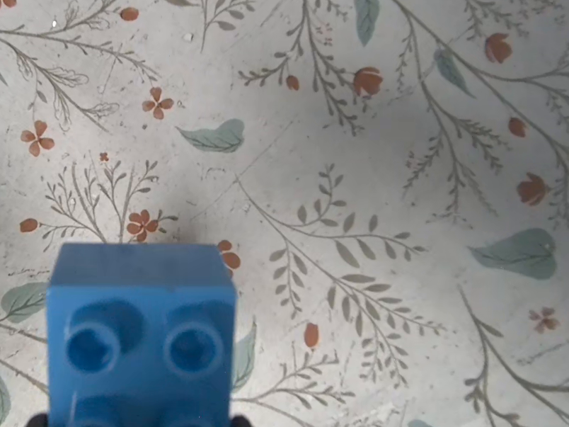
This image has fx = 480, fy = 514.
What's the camera depth reading for point (444, 381)?
1. 16.5 centimetres
2. 23.2 centimetres
3. 32.6 centimetres
Answer:
2. 23.2 centimetres
How far does the camera sit from point (541, 47)?
1. 16.1 centimetres
2. 11.2 centimetres
3. 23.1 centimetres
Answer:
3. 23.1 centimetres
Tell me which of point (508, 87) and point (49, 68) is more distant from the lens.
1. point (49, 68)
2. point (508, 87)
Answer:
2. point (508, 87)
How far into the scene is point (484, 378), counting from the camera?
1. 16.1 centimetres
2. 23.5 centimetres
Answer:
2. 23.5 centimetres
What is the true 3D distance from point (96, 195) to point (49, 68)?
1. 1.7 centimetres
2. 1.0 centimetres
3. 5.6 centimetres
4. 3.1 centimetres
Answer:
3. 5.6 centimetres
Can you measure point (263, 246) to point (484, 378)?
1. 22.2 centimetres
2. 10.3 centimetres
Answer:
2. 10.3 centimetres
what depth is point (263, 246) at
1. 29.9 centimetres
2. 42.2 centimetres
3. 59.6 centimetres
4. 21.1 centimetres
Answer:
4. 21.1 centimetres
